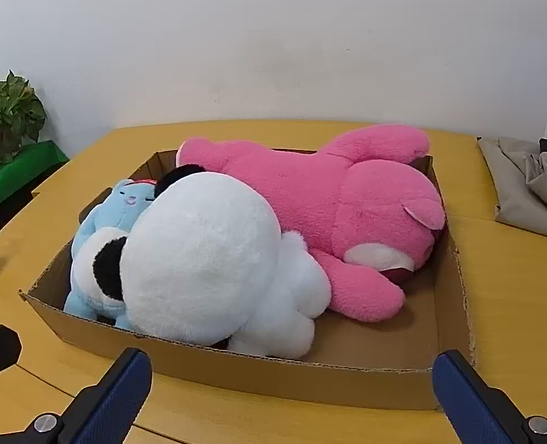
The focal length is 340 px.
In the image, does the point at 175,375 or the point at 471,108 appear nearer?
the point at 175,375

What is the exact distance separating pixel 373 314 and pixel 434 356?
0.076 m

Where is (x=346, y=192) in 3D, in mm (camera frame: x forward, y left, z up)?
(356, -77, 32)

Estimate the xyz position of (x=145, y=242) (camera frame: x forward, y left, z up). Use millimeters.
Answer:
(259, 102, -15)

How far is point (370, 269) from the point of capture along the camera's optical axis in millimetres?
332

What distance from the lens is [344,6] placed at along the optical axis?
2.126ft

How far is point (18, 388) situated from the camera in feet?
0.928

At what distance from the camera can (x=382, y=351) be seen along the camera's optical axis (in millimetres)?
303

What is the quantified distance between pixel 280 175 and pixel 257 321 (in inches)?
7.17

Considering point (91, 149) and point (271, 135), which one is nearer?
point (271, 135)

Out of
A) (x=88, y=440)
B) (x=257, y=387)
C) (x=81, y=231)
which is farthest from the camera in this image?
(x=81, y=231)

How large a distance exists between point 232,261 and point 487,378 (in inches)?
10.36

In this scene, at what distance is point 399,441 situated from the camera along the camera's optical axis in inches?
8.80

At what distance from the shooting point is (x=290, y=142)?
2.411 feet

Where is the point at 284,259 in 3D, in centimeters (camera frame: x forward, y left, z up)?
(29.9, -1.0, -3.3)

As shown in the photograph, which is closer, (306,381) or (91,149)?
(306,381)

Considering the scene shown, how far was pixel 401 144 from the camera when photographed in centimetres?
37.4

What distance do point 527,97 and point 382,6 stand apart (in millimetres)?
415

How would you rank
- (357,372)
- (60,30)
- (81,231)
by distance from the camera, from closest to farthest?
(357,372), (81,231), (60,30)

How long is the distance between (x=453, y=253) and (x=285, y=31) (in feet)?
2.155

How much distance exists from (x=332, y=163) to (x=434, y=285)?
7.28 inches

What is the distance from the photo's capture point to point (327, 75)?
0.762 meters

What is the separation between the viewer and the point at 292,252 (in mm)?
309
